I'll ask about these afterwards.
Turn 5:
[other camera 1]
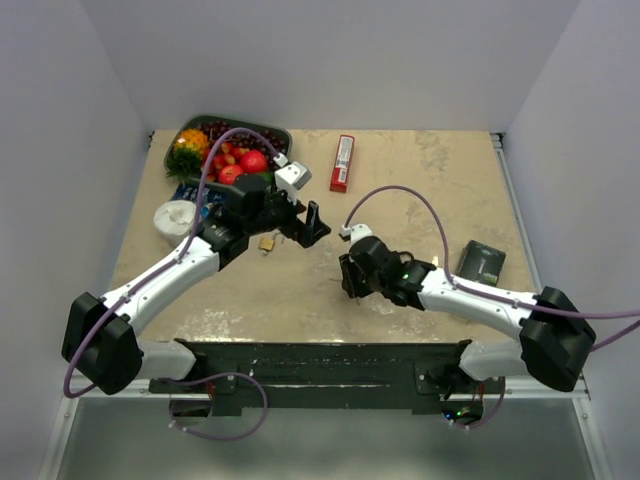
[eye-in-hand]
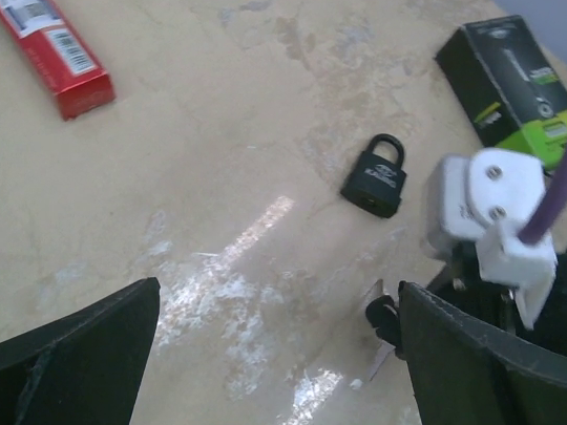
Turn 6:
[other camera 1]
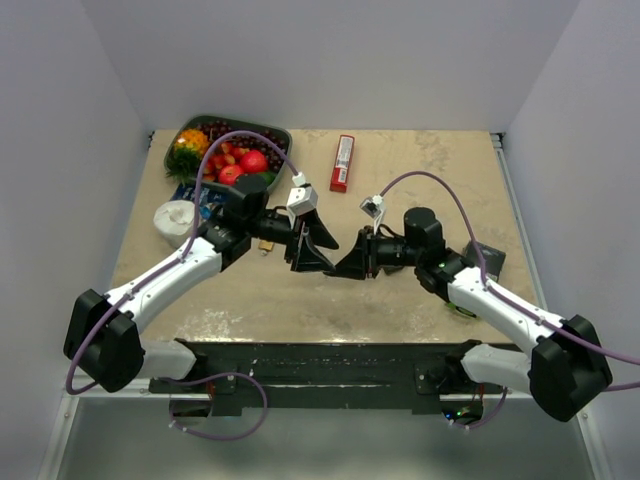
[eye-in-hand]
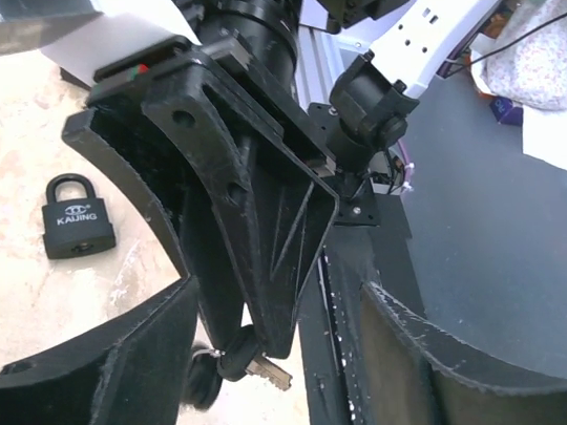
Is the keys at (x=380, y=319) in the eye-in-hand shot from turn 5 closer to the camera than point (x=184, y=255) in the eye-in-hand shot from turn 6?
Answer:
no
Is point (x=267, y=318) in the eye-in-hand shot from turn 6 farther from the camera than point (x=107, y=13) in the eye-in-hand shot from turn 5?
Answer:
no
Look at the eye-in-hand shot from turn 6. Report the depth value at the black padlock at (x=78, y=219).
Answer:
37.3 cm
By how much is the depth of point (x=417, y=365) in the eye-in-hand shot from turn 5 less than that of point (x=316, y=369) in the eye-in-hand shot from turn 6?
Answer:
27.0 cm
